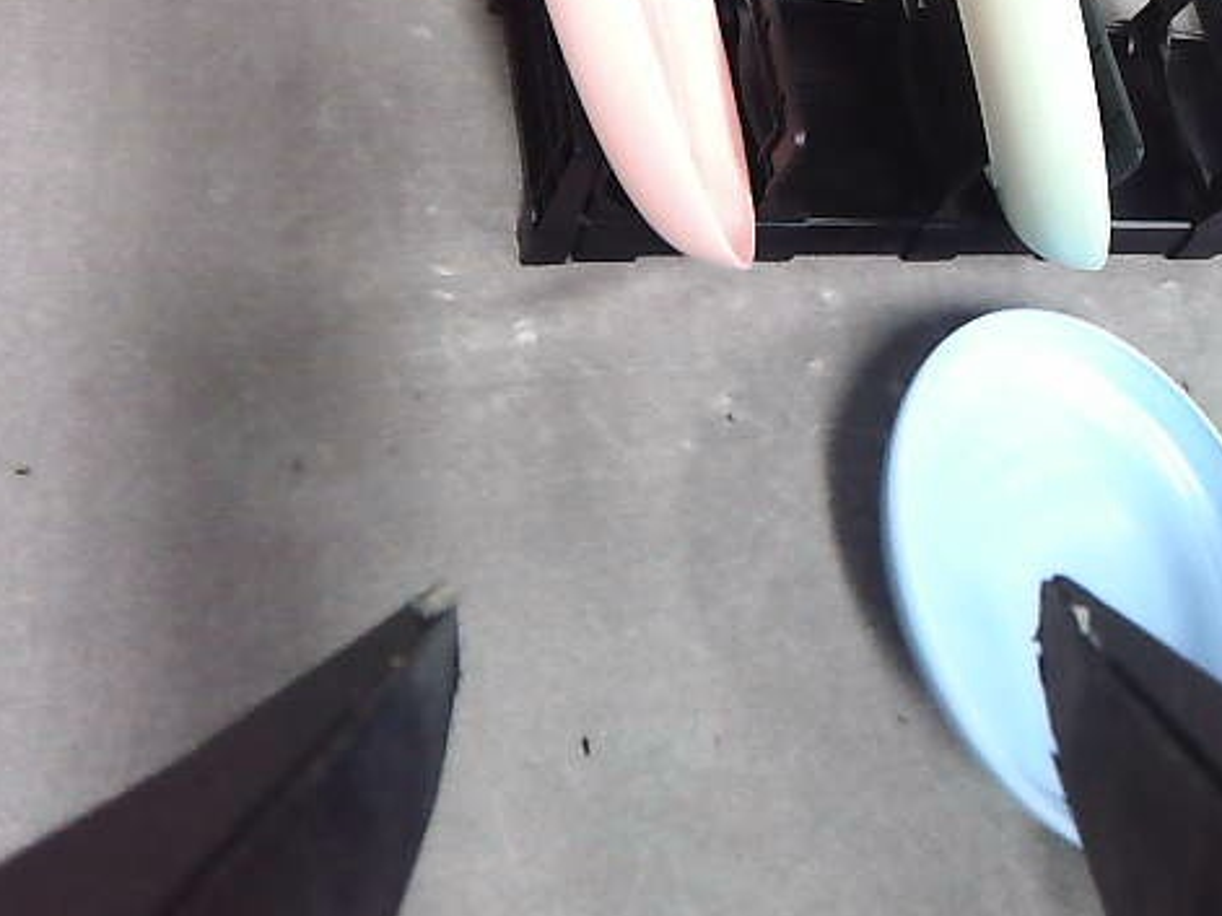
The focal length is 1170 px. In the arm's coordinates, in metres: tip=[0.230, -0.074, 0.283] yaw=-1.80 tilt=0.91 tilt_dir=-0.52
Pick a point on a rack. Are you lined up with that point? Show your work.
Rack: pixel (836, 208)
Where the gripper would land if lowered straight down: (447, 854)
Gap right in the image ≈ 0.118 m
Gap up in the image ≈ 0.229 m
Image right, in the arm's axes = (cos(yaw), sin(yaw)) = (cos(-1.80), sin(-1.80)) = (-0.227, -0.974)
Image up, in the arm's axes = (-sin(yaw), cos(yaw)) = (0.974, -0.227)
Move = gap right × image right + gap up × image up = 0.118 × (-0.227, -0.974) + 0.229 × (0.974, -0.227) = (0.196, -0.167) m
New position = tip + move = (0.230, -0.074) + (0.196, -0.167) = (0.426, -0.241) m
Length of the move = √(0.196² + (-0.167)²) = 0.257 m
Lined up (within 0.02 m)? 0.257 ≥ 0.02, so no
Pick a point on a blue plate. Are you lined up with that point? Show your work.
Blue plate: pixel (1098, 543)
Where the gripper would land if lowered straight down: (447, 854)
Gap right in the image ≈ 0.235 m
Gap up in the image ≈ 0.115 m
Image right, in the arm's axes = (cos(yaw), sin(yaw)) = (cos(-1.80), sin(-1.80)) = (-0.227, -0.974)
Image up, in the arm's axes = (-sin(yaw), cos(yaw)) = (0.974, -0.227)
Move = gap right × image right + gap up × image up = 0.235 × (-0.227, -0.974) + 0.115 × (0.974, -0.227) = (0.059, -0.255) m
New position = tip + move = (0.230, -0.074) + (0.059, -0.255) = (0.289, -0.329) m
Length of the move = √(0.059² + (-0.255)²) = 0.262 m
Lined up (within 0.02 m)? 0.262 ≥ 0.02, so no
